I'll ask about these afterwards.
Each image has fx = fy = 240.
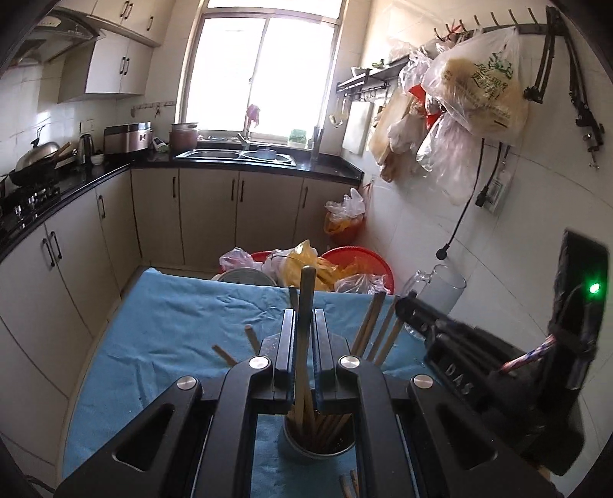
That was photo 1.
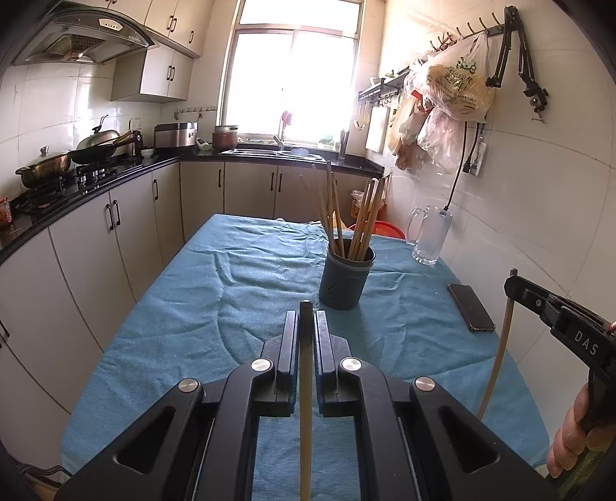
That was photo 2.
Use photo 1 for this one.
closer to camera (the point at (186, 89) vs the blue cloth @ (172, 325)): the blue cloth @ (172, 325)
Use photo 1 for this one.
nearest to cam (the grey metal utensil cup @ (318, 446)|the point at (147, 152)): the grey metal utensil cup @ (318, 446)
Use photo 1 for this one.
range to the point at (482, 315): 46.8 centimeters
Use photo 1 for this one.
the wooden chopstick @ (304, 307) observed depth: 12.8 centimeters
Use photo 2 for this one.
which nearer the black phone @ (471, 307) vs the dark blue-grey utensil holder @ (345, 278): the dark blue-grey utensil holder
